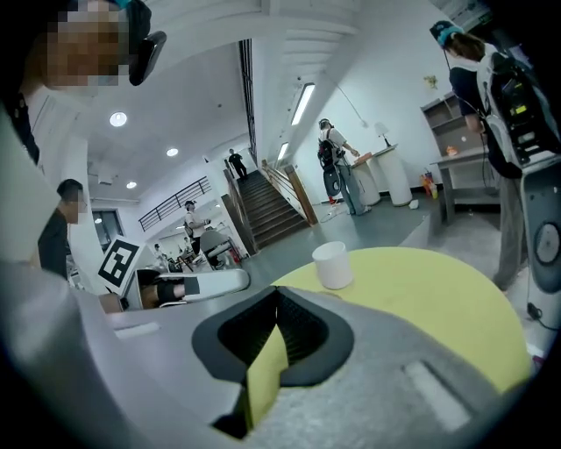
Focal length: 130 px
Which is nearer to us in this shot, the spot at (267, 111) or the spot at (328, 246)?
I'd say the spot at (328, 246).
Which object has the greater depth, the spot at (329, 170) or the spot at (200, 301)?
That's the spot at (329, 170).
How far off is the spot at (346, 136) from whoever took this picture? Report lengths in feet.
It's 7.0 ft away.
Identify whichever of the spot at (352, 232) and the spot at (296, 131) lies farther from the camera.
The spot at (296, 131) sits farther back.
